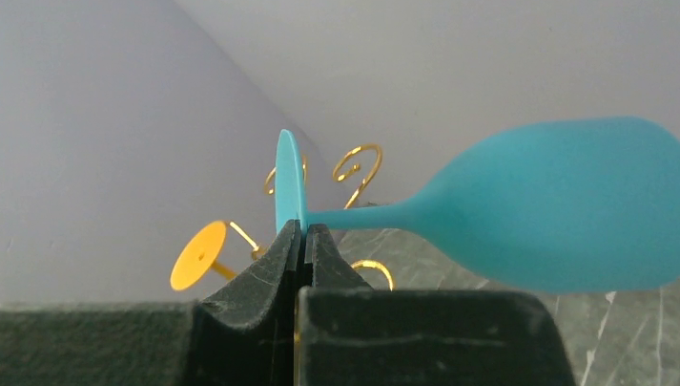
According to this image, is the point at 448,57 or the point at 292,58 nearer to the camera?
the point at 448,57

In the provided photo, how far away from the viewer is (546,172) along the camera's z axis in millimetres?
162

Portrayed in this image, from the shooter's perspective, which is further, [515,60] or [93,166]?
[93,166]

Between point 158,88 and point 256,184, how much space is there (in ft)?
0.787

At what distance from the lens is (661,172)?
15.9 centimetres

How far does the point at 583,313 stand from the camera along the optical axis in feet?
1.591

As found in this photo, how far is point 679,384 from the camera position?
39.5cm

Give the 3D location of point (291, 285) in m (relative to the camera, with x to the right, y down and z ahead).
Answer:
(-0.011, 0.020, 0.092)

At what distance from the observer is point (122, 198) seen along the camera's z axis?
25.34 inches

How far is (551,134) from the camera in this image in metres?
0.173

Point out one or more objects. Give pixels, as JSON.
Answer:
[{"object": "glass", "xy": [571, 205]}]

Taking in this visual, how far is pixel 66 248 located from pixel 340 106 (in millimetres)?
474

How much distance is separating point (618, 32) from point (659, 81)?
59 mm

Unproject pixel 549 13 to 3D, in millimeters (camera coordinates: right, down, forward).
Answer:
(182, -156, 360)

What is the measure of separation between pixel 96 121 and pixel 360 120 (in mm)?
411

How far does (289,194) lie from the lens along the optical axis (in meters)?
0.177

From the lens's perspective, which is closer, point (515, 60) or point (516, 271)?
point (516, 271)

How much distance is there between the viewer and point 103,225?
629 millimetres
